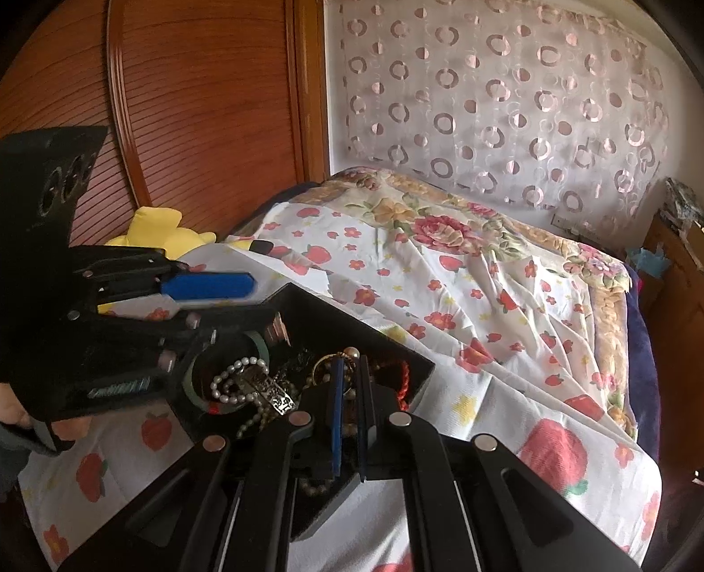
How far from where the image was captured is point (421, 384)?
143mm

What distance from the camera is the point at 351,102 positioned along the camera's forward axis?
5.560 feet

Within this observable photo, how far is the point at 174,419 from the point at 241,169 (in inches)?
36.23

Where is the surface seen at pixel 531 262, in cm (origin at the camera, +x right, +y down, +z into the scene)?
(53.9, -7.5, 69.5)

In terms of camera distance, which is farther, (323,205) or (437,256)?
(323,205)

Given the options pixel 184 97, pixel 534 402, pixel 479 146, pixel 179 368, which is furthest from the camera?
pixel 479 146

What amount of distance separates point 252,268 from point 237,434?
0.204 meters

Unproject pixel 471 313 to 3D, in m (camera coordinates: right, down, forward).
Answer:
(0.277, 0.061, 0.592)

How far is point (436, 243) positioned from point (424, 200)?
313 millimetres

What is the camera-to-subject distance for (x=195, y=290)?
0.481ft

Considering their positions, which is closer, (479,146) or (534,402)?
(534,402)

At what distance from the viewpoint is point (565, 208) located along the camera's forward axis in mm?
1330

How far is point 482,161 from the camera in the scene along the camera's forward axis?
1.502 metres

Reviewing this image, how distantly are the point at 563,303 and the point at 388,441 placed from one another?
822 mm

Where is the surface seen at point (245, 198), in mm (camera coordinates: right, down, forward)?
(-398, -333, 946)

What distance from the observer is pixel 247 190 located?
938 millimetres

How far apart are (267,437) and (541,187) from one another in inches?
75.28

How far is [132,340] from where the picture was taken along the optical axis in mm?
81

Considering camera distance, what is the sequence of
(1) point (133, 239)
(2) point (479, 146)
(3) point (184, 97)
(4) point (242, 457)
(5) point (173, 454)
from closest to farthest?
(4) point (242, 457) → (5) point (173, 454) → (1) point (133, 239) → (3) point (184, 97) → (2) point (479, 146)

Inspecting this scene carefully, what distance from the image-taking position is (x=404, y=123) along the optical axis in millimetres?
1621

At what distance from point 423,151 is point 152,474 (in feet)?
6.542

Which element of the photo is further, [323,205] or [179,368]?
[323,205]

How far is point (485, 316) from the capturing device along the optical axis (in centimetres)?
58.7
